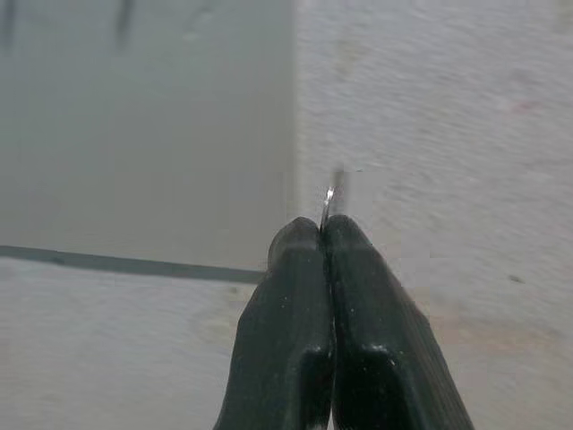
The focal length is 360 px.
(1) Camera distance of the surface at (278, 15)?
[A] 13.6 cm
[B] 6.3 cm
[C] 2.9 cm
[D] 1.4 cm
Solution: [A] 13.6 cm
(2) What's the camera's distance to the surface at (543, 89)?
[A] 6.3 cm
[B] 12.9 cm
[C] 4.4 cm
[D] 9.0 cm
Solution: [B] 12.9 cm
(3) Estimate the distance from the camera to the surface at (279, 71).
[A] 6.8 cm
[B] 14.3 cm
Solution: [B] 14.3 cm
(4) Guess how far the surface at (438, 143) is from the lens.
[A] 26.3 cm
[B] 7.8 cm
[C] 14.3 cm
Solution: [C] 14.3 cm
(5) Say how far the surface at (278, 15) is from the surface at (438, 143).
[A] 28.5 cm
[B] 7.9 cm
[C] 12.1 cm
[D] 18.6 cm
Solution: [B] 7.9 cm
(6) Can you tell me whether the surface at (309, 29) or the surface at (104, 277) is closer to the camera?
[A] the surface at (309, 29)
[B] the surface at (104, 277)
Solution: [A] the surface at (309, 29)
